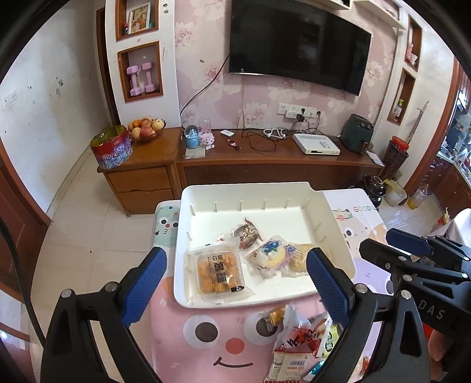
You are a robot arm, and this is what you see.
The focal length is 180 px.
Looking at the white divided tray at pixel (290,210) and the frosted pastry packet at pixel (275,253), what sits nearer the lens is the frosted pastry packet.
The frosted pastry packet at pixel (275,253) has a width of 3.1 in.
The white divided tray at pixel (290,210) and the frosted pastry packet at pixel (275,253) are 6.2 in apart.
